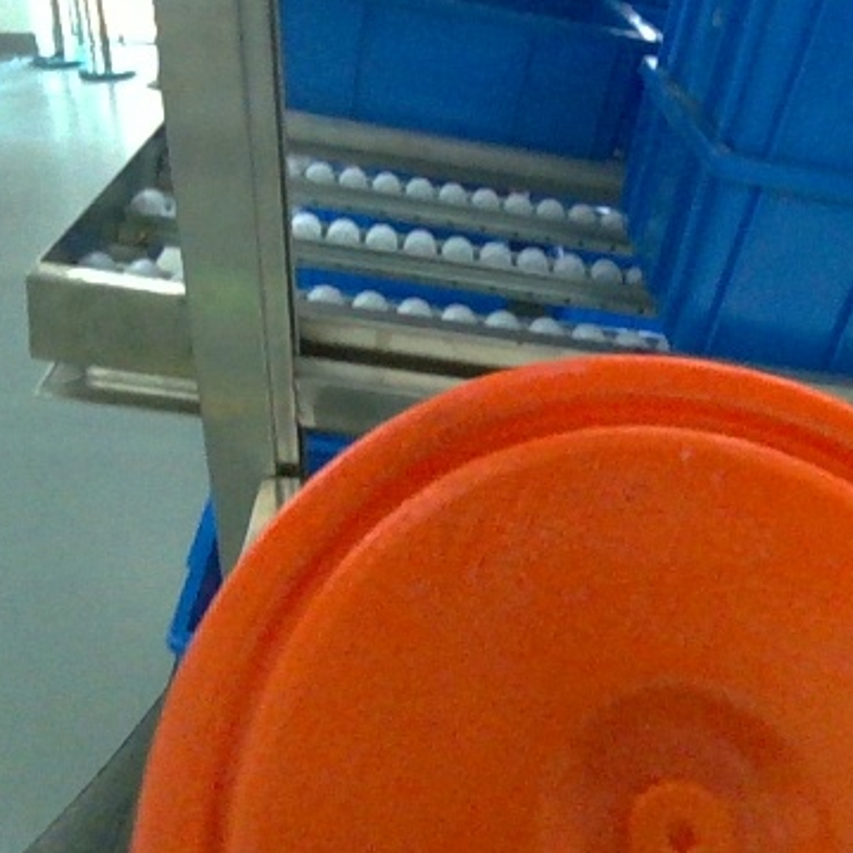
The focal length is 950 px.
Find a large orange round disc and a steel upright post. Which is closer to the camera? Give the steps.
Large orange round disc: at (680, 652), depth: about 8.3 cm
Steel upright post: at (219, 115), depth: about 54.4 cm
Depths: 8.3 < 54.4
Closer to the camera: large orange round disc
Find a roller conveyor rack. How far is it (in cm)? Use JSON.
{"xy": [381, 231], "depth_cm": 90.2}
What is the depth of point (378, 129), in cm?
109.0
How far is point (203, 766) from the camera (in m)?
0.077
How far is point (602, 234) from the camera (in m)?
1.016
